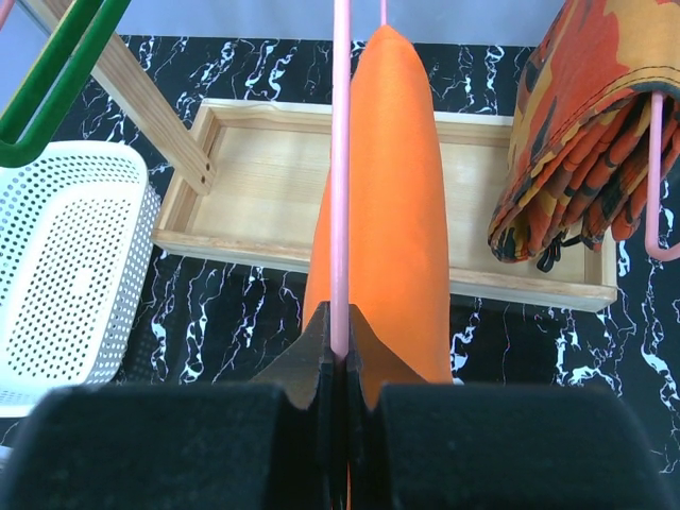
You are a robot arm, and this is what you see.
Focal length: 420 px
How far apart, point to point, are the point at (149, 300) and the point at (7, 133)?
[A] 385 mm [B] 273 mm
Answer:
A
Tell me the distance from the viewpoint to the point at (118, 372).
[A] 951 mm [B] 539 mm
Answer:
B
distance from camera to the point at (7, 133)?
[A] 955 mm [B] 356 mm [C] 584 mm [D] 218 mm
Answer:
D
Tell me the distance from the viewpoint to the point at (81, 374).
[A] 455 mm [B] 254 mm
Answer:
A
